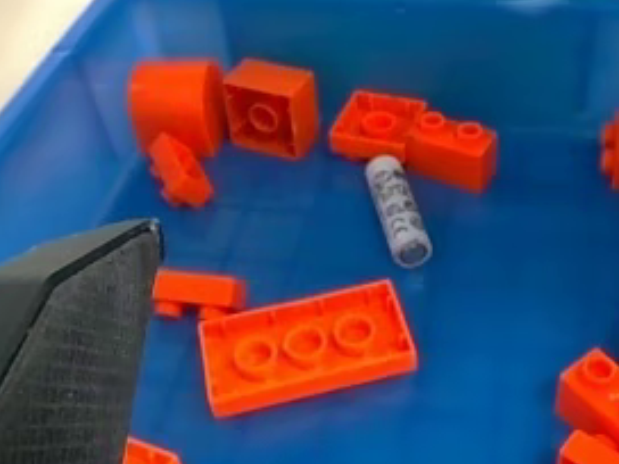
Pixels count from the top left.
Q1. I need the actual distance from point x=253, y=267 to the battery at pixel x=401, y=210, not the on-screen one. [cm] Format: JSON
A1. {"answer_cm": 5.1}

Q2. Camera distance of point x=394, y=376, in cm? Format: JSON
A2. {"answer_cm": 25.4}

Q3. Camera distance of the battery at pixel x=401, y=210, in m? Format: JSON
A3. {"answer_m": 0.288}

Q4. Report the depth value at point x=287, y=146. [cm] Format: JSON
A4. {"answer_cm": 33.0}

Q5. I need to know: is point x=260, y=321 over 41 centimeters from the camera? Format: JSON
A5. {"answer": false}

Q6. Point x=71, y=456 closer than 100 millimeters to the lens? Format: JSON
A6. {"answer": true}

